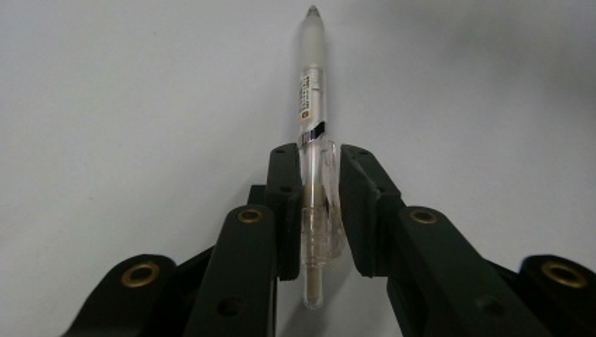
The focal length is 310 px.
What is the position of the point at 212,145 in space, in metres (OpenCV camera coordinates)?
(-0.036, -0.010, 0.129)

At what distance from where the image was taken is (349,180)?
94 mm

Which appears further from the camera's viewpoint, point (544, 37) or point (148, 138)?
point (544, 37)

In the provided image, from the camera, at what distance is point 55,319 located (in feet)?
0.304

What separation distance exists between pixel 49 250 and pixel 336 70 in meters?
0.141

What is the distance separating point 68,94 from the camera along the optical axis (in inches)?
5.34

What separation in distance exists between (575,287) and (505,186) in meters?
0.085

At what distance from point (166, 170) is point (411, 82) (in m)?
0.126

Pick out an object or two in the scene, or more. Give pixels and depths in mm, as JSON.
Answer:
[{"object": "pen", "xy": [312, 106], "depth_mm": 115}]

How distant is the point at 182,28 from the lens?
16.4 centimetres

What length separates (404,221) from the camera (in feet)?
0.231

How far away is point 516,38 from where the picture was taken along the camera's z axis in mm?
187

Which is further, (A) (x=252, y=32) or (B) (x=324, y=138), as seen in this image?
(A) (x=252, y=32)

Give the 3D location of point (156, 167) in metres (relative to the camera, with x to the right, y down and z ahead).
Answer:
(-0.057, 0.000, 0.122)

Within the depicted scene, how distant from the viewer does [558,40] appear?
190mm

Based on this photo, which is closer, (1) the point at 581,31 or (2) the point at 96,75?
(2) the point at 96,75

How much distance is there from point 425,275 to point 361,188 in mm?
32

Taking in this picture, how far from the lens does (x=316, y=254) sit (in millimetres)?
88
